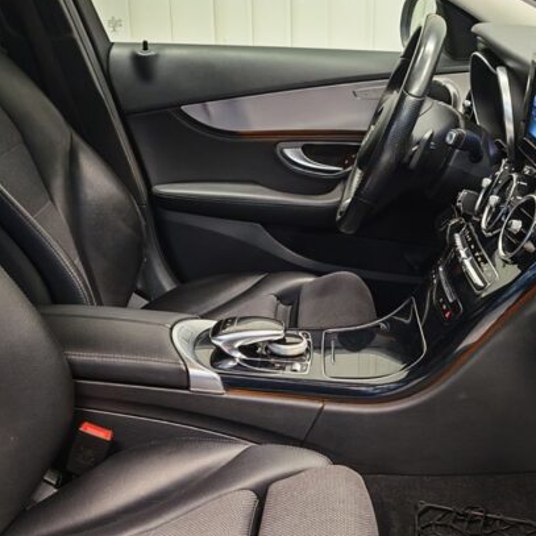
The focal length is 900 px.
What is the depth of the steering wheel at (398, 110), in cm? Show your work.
Endpoints: (440, 15), (349, 233)
Actual span ≈ 39.0 cm
Apparent span = √((440 - 349)² + (233 - 15)²) = 236 px
Depth = focal length × actual span / apparent span = 900 × 39.0 / 236 = 148.7 cm
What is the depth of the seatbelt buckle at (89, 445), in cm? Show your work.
Endpoints: (91, 420), (69, 478)
Actual span ≈ 8.1 cm
Apparent span = √((91 - 69)² + (478 - 420)²) = 62 px
Depth = focal length × actual span / apparent span = 900 × 8.1 / 62 = 117.6 cm
